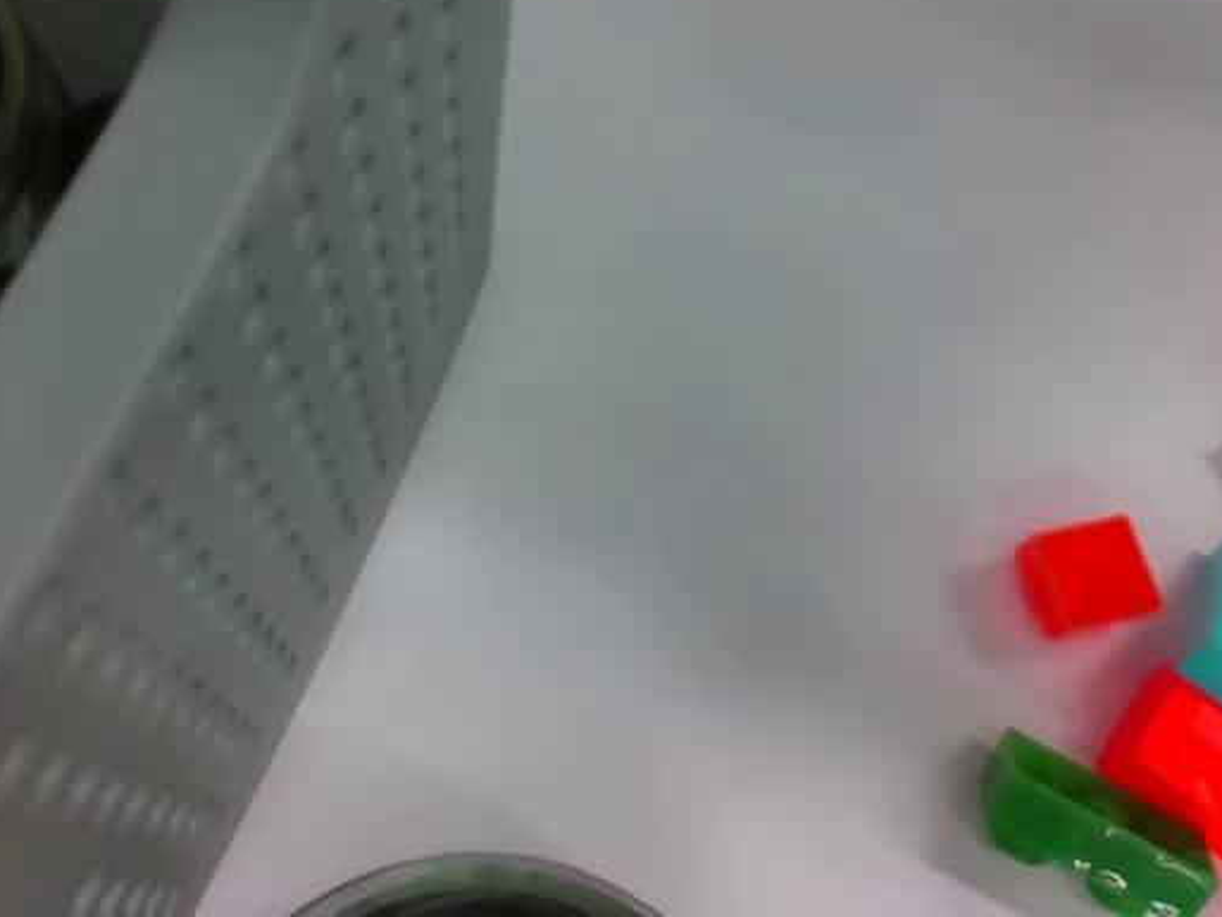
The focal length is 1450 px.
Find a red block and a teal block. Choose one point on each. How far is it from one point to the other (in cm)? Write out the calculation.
Red block: pixel (1087, 577), depth ≈ 22.5 cm
Teal block: pixel (1213, 665), depth ≈ 21.3 cm
Gap across the image ≈ 1.7 cm
Depth gap = 22.5 − 21.3 = 1.2 cm
Distance = √(gap across the image² + depth gap²) = √(1.7² + 1.2²) = 2.1 cm
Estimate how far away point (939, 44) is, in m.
0.273
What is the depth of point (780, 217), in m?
0.261
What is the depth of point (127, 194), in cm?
9.0
